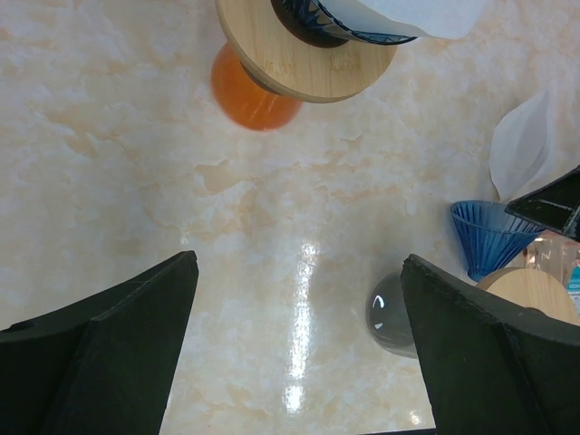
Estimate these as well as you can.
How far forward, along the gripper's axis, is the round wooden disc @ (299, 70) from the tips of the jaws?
Around 116 millimeters
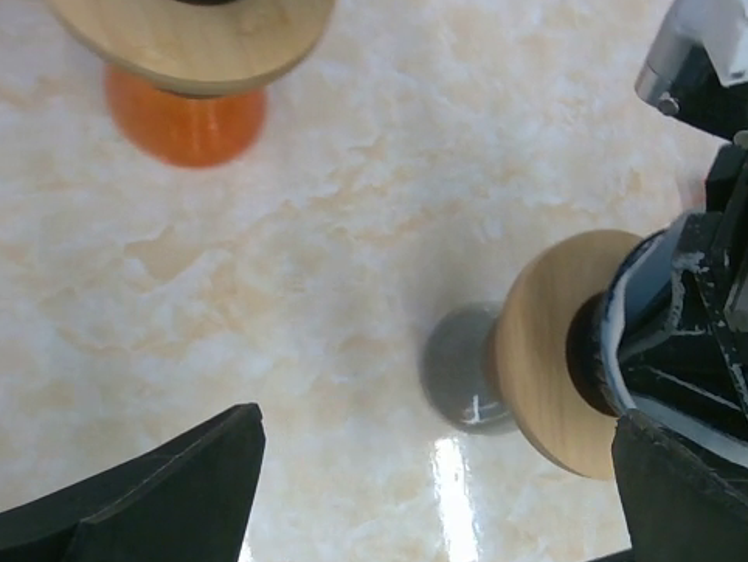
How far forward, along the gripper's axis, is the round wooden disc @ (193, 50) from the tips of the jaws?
Around 153 millimeters
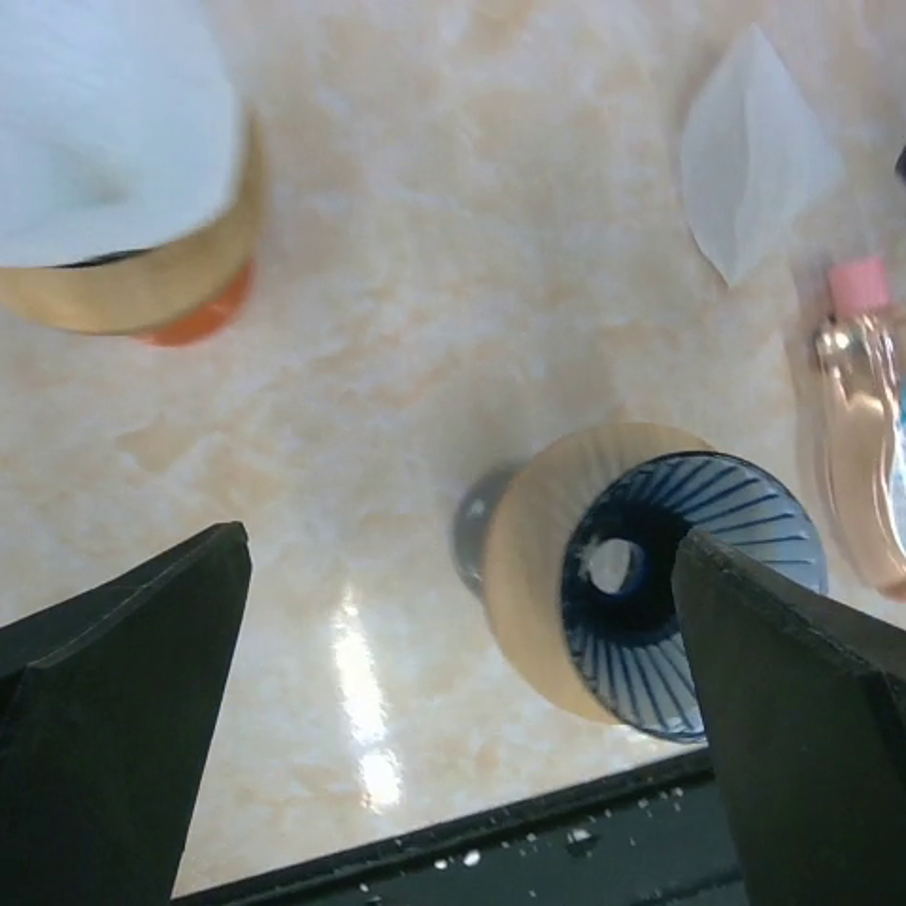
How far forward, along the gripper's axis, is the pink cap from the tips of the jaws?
Around 274 millimeters
